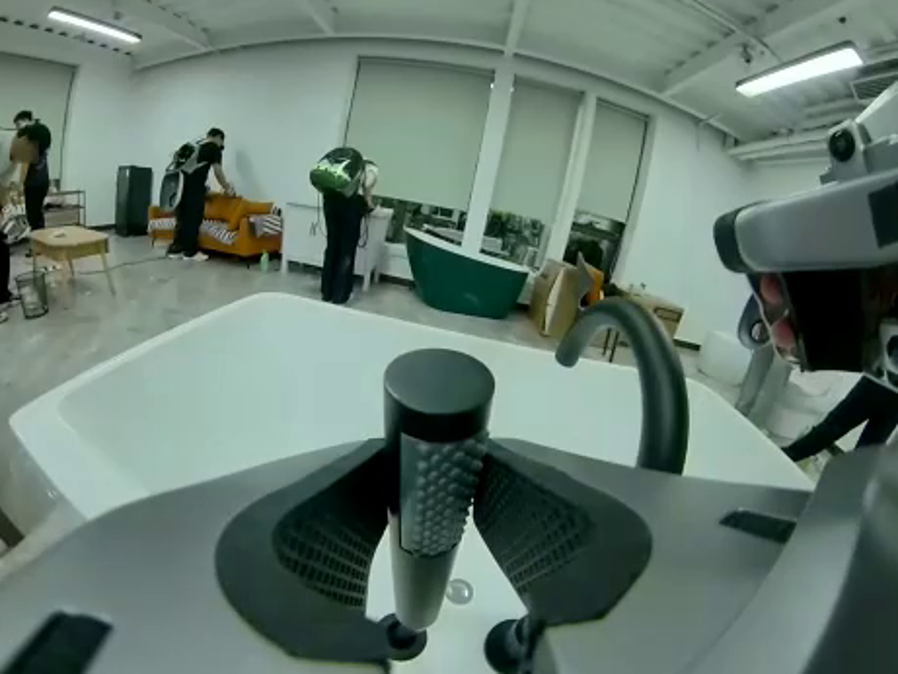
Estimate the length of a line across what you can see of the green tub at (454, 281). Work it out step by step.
Physical size ≈ 101.4 cm
Edges: (412, 264), (517, 300)
Apparent size = √((517 - 412)² + (300 - 264)²) = 111 px
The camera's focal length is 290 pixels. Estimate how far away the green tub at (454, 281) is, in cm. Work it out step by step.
Depth = focal length · physical size / apparent size = 290 · 101.4 / 111 = 264.9 cm
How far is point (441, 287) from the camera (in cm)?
251.4
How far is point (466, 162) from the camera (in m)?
2.940
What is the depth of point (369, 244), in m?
2.681
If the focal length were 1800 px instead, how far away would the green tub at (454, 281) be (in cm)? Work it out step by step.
Depth = focal length · physical size / apparent size = 1800 · 101.4 / 111 = 1644.3 cm
